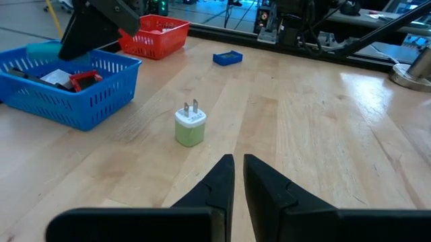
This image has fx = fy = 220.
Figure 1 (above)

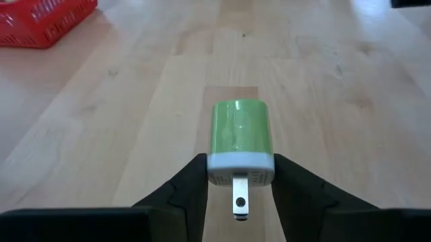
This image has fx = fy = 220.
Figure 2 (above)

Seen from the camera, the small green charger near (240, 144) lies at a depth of 0.085m.
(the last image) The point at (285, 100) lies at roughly 0.184m from the camera.
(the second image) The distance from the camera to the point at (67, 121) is 0.182m.
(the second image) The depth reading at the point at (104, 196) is 0.138m.
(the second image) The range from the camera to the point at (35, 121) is 0.185m.
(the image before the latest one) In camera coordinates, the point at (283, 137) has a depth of 0.283m.
